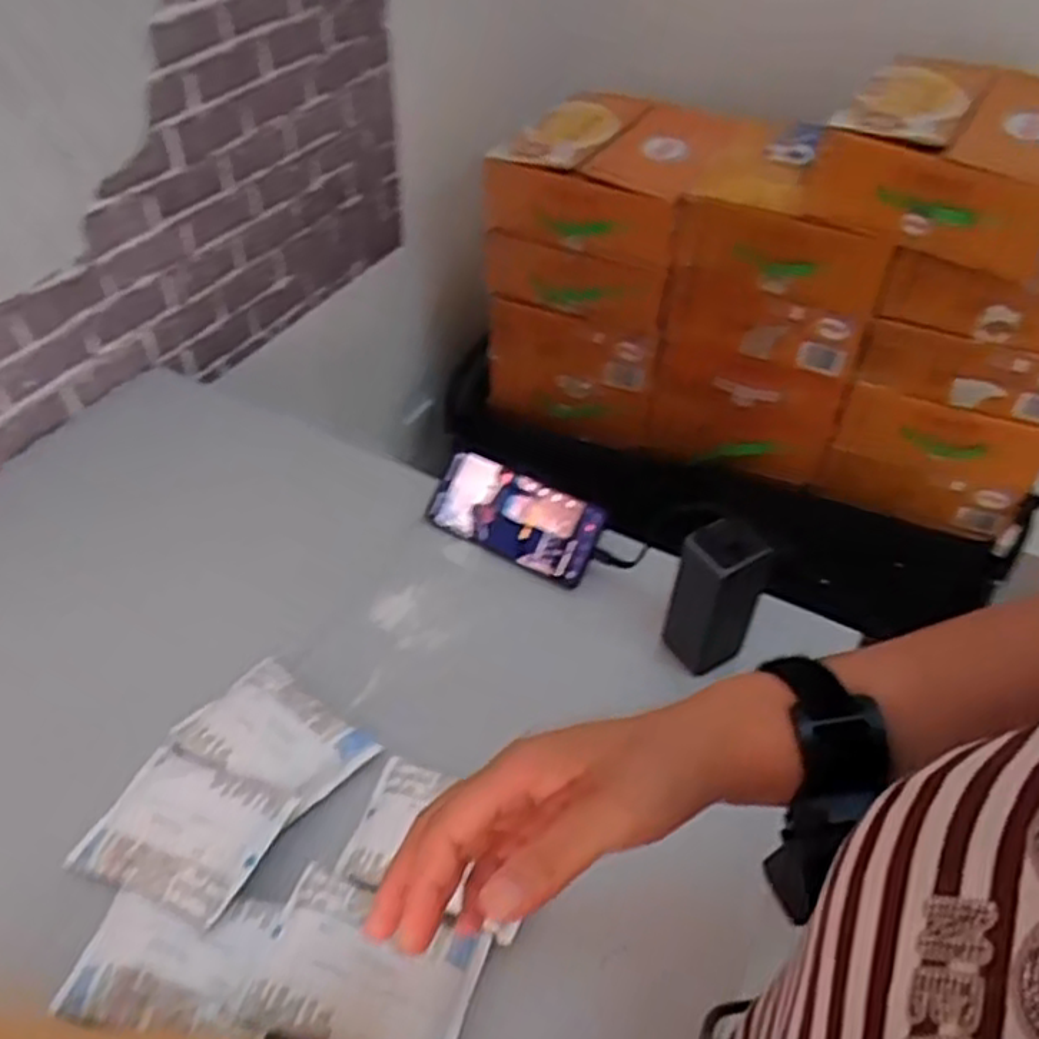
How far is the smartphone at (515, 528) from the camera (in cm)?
83.4
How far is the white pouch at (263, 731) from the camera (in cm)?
68.1
